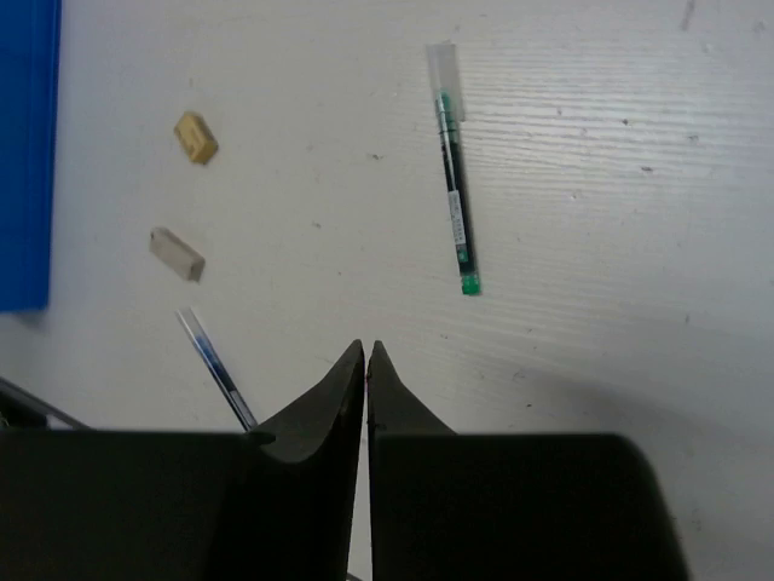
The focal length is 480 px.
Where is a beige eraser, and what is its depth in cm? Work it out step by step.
Pixel: (195, 136)
Opposite edges: (183, 116), (208, 159)
Span in pixels = √((208 − 183)² + (159 − 116)²) = 50 px
True span ≈ 3.7 cm
Depth = focal length × true span / span in pixels = 480 × 3.7 / 50 = 35.5 cm
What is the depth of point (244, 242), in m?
0.356
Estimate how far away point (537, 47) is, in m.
0.243
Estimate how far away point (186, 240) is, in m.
0.386
